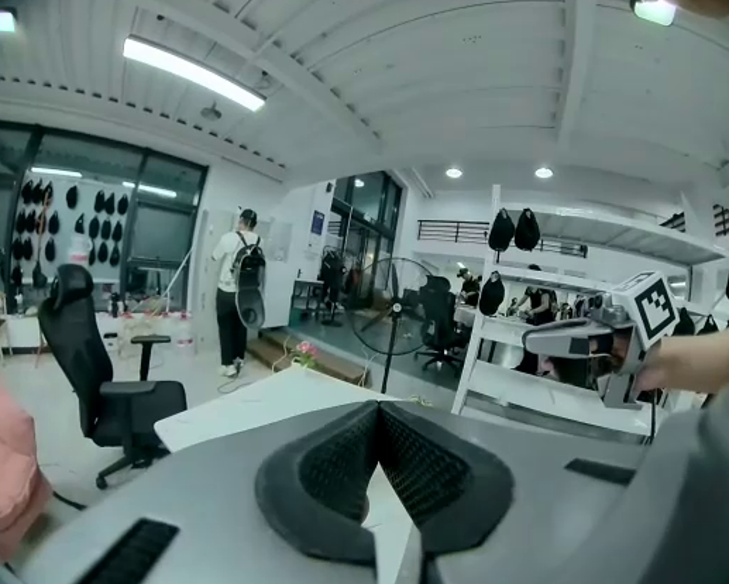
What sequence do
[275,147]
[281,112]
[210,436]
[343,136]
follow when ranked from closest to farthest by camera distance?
[210,436] → [281,112] → [343,136] → [275,147]

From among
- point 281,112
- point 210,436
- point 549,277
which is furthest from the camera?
point 281,112

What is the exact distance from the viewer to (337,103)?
5.411ft

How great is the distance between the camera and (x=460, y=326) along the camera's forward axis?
232.5cm

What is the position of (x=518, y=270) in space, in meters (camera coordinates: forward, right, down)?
(1.107, 0.928, -0.137)

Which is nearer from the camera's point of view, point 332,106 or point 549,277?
point 549,277

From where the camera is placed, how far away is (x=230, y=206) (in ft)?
9.236

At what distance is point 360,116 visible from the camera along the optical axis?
1.897 metres

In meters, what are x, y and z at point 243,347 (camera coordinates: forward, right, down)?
(2.235, -1.398, 0.634)

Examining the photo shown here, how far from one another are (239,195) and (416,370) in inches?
138.85

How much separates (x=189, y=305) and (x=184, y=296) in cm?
17.5

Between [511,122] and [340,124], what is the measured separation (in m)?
1.655

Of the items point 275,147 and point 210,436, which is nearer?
point 210,436

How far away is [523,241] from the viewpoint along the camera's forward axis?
107.7 centimetres

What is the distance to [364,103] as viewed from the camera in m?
1.690

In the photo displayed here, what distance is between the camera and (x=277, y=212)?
346.4 centimetres

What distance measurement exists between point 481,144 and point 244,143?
122.00 inches

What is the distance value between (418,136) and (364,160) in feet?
2.463

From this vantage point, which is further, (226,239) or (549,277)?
(226,239)

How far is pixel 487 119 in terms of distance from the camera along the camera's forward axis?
151.2 cm

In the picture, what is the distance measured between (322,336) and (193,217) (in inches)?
104.84

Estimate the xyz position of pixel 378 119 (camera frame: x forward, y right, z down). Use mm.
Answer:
(1896, 129, -1835)

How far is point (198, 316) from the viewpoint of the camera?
90.95 inches
